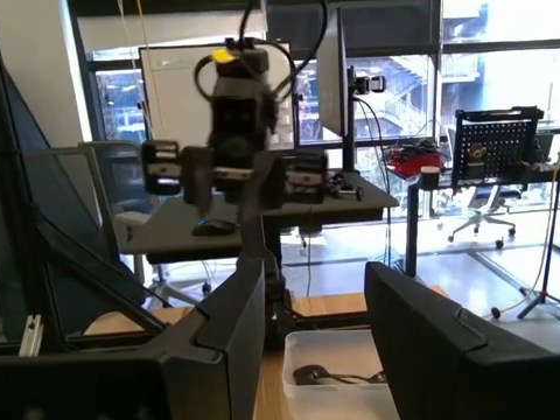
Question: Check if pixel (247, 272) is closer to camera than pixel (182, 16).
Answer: yes

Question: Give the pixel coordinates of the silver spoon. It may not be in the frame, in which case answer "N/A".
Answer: N/A

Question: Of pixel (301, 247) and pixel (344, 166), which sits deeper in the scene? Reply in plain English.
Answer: Pixel (301, 247) is the more distant one.

